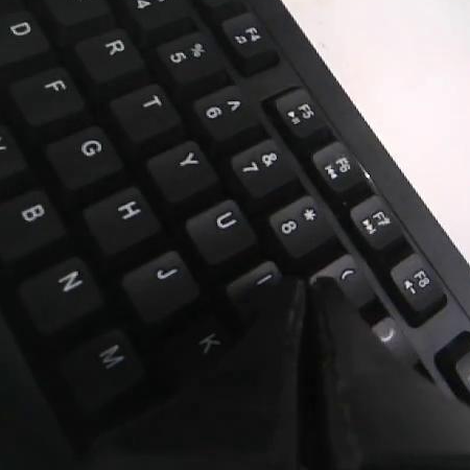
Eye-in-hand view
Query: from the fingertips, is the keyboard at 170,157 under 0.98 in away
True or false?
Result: false
